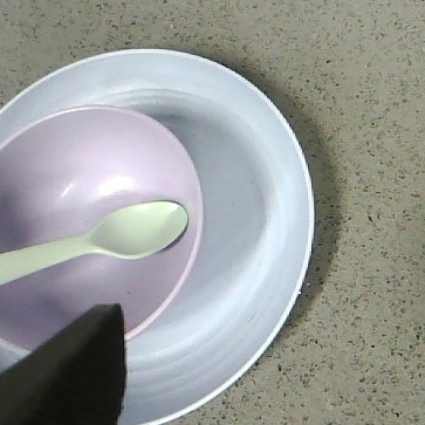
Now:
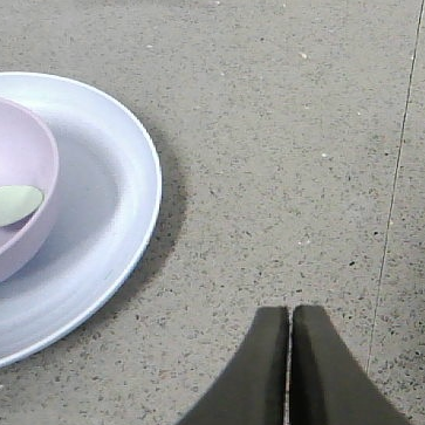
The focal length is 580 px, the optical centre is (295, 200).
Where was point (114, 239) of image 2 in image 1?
[259, 275]
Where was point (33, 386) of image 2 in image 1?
out of view
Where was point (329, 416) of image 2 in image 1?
on the gripper
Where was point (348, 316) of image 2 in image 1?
out of view
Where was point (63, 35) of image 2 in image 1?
out of view
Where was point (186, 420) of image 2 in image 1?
on the gripper
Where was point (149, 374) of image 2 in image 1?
out of view
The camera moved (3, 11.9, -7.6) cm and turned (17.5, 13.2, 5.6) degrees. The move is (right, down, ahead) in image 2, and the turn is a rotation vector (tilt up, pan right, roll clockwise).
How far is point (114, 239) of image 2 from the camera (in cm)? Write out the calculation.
In image 1: (259, 275)
Lens distortion: small
Corrected for the turn = (259, 275) rotated by (-17.5, -13.2, -5.6) degrees = (127, 488)
Parallax in y = 488 − 239 = 249 px
Pixels from centre = 488 − 200 = 288 px
Depth = (focal length × move down − pixels from centre × move ahead) ÷ parallax = (580 × 11.9 − 288 × (-7.6)) ÷ 249 = (6902 − (-2188.8)) ÷ 249 = 9090.8 ÷ 249 = 36.5 cm
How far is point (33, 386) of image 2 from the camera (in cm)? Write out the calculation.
In image 1: out of view, so can't triangulate
Depth by eye ≈ 31.4 cm
